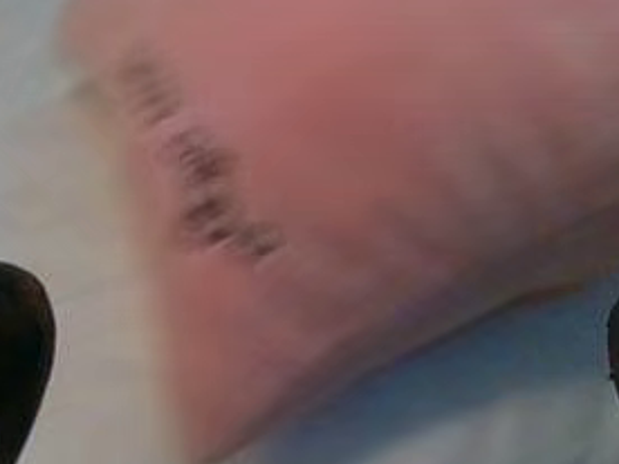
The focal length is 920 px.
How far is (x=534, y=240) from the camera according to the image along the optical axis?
316 mm

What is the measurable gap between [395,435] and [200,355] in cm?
8.9

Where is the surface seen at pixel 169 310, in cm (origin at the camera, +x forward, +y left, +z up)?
(32.1, 4.9, -2.7)

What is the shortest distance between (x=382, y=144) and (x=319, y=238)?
0.122 ft

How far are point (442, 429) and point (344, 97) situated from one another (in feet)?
0.442

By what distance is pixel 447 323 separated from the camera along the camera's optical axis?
1.079 feet

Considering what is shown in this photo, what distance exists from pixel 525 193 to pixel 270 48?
0.344 ft

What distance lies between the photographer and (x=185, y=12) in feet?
1.251

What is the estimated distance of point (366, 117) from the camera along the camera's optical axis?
309 mm

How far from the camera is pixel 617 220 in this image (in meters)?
0.327

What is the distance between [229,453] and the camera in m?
0.323

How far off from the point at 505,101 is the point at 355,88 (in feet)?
0.162

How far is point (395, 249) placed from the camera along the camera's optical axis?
305 mm

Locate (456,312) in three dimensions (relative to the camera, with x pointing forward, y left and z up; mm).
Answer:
(324, -51, -28)

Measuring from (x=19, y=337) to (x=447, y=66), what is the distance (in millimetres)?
241

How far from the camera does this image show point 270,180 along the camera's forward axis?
311 mm

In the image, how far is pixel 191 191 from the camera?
12.86 inches

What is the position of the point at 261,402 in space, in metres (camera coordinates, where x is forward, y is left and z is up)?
(0.314, 0.016, -0.058)
